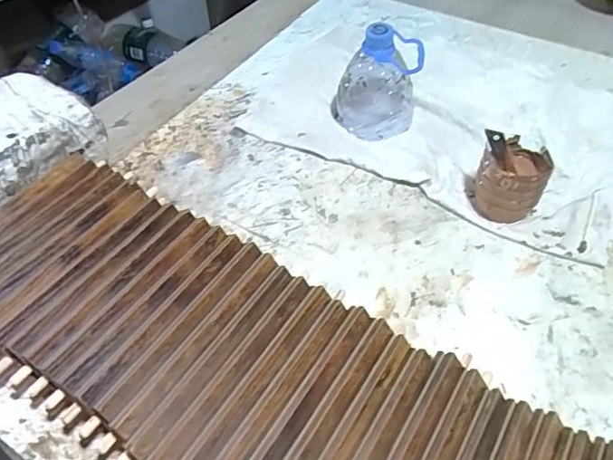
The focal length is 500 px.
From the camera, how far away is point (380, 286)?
0.50 metres

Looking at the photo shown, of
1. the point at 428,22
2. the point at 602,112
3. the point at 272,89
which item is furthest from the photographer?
the point at 428,22

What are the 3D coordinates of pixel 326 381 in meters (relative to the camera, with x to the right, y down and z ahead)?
(0.015, 0.113, 0.377)

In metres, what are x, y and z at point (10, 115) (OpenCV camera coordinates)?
(-0.316, -0.122, 0.537)

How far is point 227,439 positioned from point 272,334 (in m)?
0.09

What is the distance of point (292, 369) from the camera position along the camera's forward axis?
1.260ft

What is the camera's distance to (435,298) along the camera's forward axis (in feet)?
1.60

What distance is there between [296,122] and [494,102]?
25.9 centimetres

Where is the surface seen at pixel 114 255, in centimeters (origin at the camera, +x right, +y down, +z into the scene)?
(-17.7, 2.4, 46.4)

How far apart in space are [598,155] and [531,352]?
275 millimetres

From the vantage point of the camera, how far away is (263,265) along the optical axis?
0.45 m

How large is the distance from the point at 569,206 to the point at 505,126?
0.15m

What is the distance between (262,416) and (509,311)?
0.846 ft

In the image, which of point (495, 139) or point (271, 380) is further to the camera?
point (495, 139)

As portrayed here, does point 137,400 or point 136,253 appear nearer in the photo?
point 137,400

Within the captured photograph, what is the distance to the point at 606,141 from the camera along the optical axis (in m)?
0.59

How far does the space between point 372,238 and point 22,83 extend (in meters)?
0.44

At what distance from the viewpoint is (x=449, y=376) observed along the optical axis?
0.38 metres

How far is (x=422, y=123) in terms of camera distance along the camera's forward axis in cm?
64.5

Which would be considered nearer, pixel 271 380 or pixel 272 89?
pixel 271 380

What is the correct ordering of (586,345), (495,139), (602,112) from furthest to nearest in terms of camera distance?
1. (602,112)
2. (495,139)
3. (586,345)

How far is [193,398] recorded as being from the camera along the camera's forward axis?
0.37 metres

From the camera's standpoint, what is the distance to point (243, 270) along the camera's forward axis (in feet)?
1.47
